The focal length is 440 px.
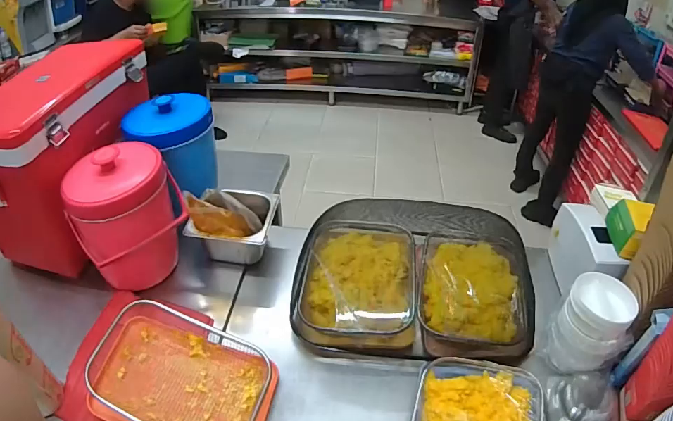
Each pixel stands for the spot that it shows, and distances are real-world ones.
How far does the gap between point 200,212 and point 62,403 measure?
0.464 m

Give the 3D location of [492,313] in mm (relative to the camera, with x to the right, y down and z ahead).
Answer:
(287, 193, 755)

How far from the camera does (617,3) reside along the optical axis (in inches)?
60.59

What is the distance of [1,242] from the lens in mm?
765

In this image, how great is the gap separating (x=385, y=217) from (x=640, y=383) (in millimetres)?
643

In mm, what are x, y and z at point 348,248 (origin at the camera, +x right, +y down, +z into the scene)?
(26, 79, 906)

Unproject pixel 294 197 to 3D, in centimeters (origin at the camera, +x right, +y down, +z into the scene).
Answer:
(-23.4, -7.4, 240.8)

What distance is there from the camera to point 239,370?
71.2 cm

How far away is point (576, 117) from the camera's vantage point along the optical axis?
176.2 centimetres

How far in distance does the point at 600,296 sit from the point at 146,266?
88.8 cm

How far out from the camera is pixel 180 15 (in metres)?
2.664

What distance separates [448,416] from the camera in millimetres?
607

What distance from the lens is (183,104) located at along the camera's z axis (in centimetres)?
92.4

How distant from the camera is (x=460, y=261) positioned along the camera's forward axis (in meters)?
0.870

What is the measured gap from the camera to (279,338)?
31.82 inches
